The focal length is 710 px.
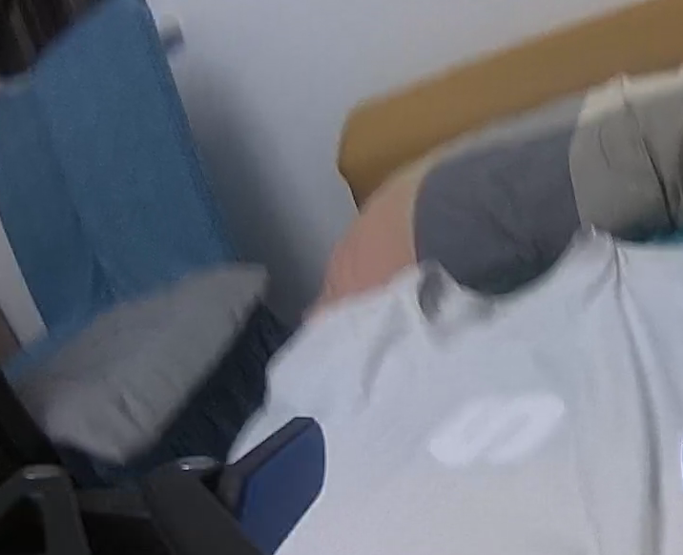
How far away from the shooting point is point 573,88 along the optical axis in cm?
85.1

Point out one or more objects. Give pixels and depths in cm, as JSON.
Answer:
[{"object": "pale blue T-shirt", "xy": [543, 392], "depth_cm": 47.6}]

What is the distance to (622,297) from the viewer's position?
0.517 metres

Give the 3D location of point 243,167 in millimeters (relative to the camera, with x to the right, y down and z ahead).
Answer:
(-189, -205, 1328)

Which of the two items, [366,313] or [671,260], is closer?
[671,260]

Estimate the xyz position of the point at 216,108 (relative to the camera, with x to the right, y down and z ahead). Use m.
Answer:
(-0.244, -0.312, 1.300)

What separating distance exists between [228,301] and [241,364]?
0.110 meters

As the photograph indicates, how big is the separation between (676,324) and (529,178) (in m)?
0.250

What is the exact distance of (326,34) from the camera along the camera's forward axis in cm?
113.7

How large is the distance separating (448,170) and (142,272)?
704mm

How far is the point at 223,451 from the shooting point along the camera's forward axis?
1.022m

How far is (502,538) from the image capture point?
0.370 m

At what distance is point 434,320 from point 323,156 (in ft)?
2.230

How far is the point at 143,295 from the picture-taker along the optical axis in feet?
4.098

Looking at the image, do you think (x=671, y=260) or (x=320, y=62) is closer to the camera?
(x=671, y=260)

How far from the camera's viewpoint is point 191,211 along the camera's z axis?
112.2cm

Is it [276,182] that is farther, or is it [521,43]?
[276,182]

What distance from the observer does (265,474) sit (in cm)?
10.4
